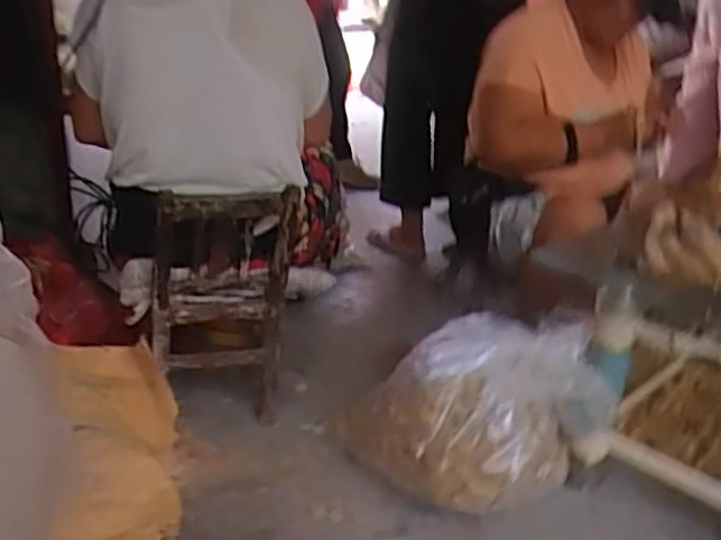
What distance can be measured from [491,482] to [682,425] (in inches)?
23.62

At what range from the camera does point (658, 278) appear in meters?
1.34

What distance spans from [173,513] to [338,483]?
313mm

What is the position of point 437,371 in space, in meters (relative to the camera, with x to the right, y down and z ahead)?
(0.143, 0.187, 1.444)

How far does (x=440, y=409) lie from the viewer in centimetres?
138.9

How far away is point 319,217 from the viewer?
64.37 inches

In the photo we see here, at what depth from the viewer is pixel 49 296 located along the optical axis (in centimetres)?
168.8

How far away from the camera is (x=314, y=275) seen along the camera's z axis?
1546 millimetres

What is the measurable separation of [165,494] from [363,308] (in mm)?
1064

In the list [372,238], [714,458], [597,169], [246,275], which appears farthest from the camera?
[372,238]

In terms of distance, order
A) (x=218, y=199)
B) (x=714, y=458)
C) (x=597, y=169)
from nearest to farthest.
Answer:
(x=218, y=199), (x=714, y=458), (x=597, y=169)

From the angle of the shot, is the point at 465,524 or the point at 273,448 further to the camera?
the point at 273,448

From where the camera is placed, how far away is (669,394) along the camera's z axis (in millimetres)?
1745

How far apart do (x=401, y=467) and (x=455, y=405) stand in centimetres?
15.5

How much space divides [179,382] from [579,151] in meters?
1.11

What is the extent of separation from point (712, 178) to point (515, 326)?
65.3 centimetres

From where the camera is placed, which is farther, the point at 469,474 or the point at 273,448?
the point at 273,448

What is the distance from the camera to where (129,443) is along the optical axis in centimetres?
138.5

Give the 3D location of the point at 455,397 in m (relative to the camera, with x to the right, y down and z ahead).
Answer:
(0.168, 0.224, 1.374)

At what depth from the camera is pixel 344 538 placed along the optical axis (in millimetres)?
1354

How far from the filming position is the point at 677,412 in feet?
5.74

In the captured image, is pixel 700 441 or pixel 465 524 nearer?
pixel 465 524

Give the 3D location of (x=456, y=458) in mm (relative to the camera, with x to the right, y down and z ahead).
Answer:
(164, 322, 1328)
